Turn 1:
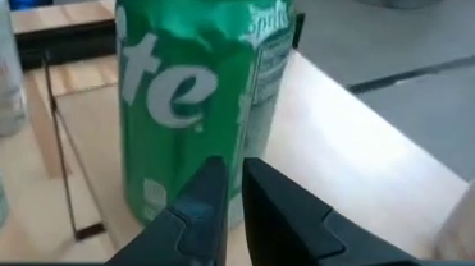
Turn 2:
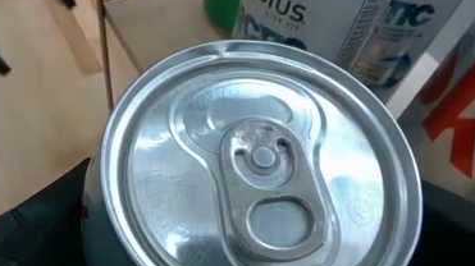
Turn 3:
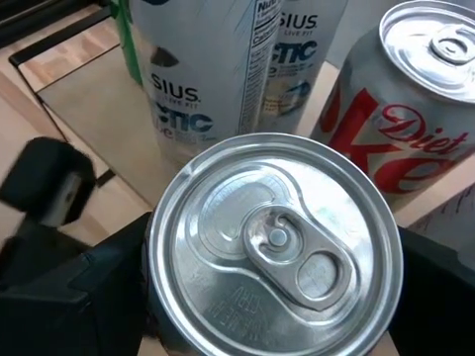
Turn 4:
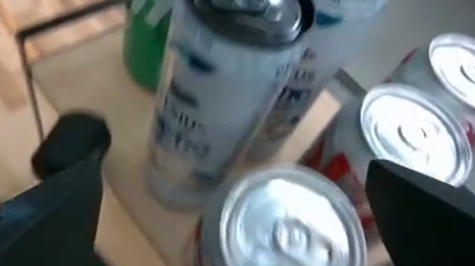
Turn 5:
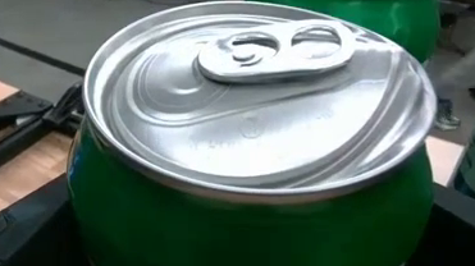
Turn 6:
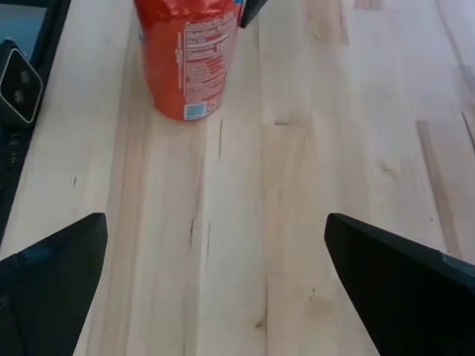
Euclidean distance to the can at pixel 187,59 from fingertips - 124 mm.
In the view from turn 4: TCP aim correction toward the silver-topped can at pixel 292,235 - Right by 20 mm, down by 38 mm.
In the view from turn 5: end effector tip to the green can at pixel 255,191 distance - 55 mm.
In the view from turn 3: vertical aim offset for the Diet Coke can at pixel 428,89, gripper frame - Up by 45 mm.
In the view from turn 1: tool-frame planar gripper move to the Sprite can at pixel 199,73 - Left by 13 mm, up by 18 mm.
